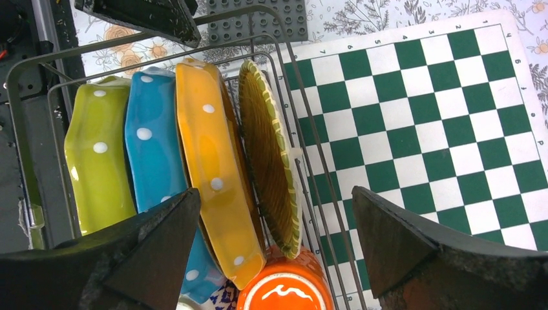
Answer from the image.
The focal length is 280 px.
Operator: Tell me whether the chessboard at x=421, y=93 sits left of the fingers. Write 1 for yes and 0 for no.
Robot: 0
Operator: By how much should the gripper move forward to bring its tips level with the chessboard at x=421, y=93, in inches?
Robot: ~8.3 inches
Operator: What distance is the orange cup at x=288, y=287 from the robot's fingertips, in inches?
Robot: ~4.8 inches
